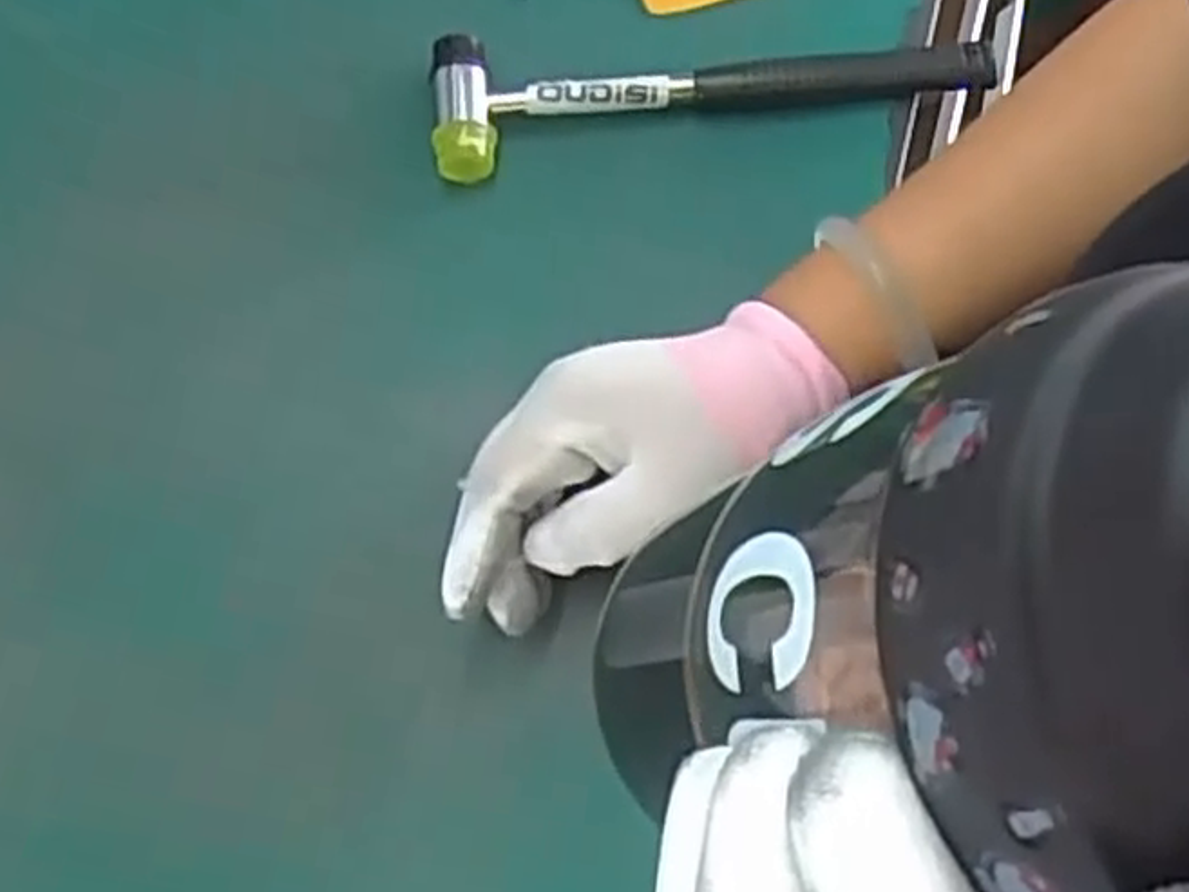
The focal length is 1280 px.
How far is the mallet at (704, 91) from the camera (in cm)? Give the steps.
Opposite edges: (430, 87), (992, 87)
Physical size: about 24.3 cm
Size in pixels = 992 - 430 = 562 px
Depth = focal length * physical size / size in pixels = 1280 * 24.3 / 562 = 55.3 cm
